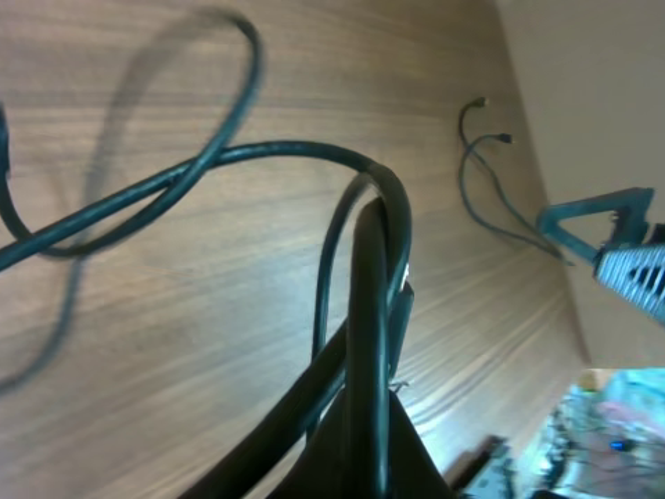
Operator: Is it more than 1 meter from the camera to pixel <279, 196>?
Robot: no
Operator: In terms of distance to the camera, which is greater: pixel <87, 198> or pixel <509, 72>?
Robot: pixel <509, 72>
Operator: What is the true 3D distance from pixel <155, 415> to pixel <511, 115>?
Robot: 0.771 meters
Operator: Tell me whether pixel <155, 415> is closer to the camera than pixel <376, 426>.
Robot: no
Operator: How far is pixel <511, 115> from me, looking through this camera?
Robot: 0.828 meters
